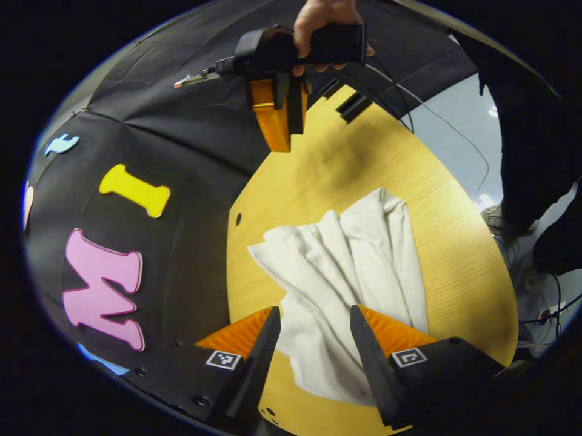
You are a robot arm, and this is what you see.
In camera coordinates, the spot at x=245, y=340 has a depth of 0.087 meters.
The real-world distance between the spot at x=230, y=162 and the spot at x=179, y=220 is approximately 0.380 meters.
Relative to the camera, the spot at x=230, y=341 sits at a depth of 0.084 meters.
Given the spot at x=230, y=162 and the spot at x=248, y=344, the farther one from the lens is the spot at x=230, y=162.
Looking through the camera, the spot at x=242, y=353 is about 0.074 meters away.
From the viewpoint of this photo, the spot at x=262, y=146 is 0.935 meters away.
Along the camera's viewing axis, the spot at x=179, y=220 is 0.611 meters out.
